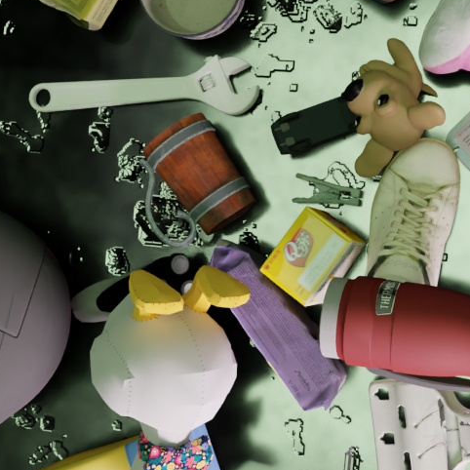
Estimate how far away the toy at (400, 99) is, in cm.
91.2
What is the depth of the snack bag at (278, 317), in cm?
94.6
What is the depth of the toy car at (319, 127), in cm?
96.3
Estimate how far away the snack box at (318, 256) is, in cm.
93.1
